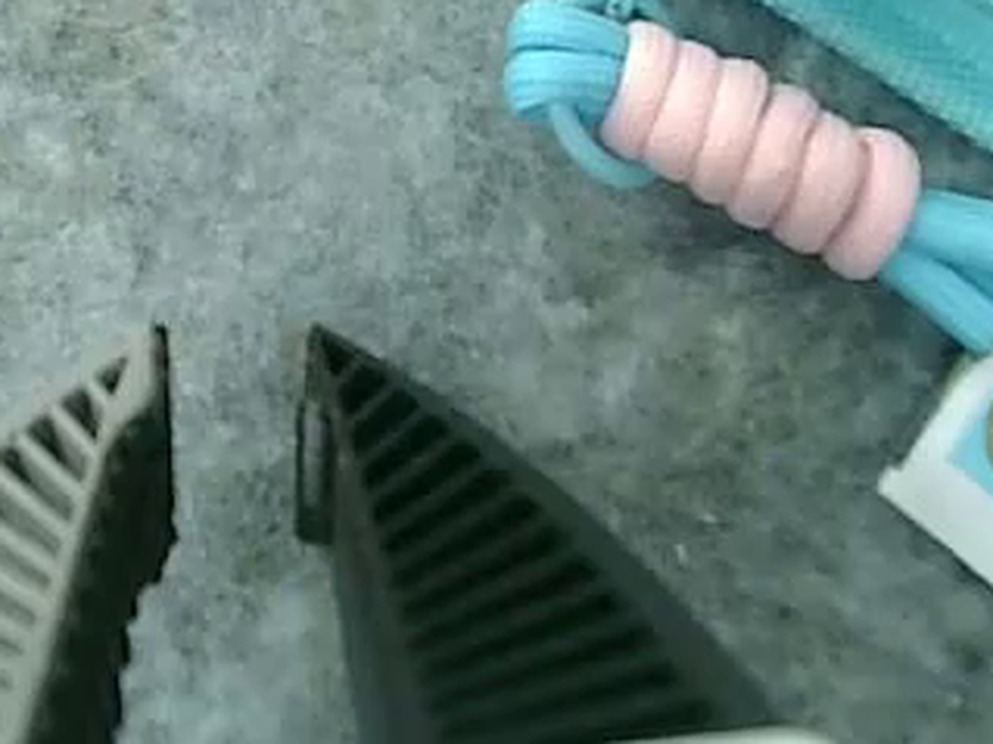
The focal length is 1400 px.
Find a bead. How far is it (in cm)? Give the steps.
Location: (751, 138)
Opposite edges: (620, 80), (907, 224)
Span in pixels = sqrt((907 - 620)**2 + (224 - 80)**2) = 321 px
Real span ~ 3.2 cm
Depth = focal length * real span / span in pixels = 1400 * 3.2 / 321 = 14.0 cm
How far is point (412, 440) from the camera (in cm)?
11.9
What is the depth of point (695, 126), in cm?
13.9
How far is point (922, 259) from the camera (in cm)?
14.7
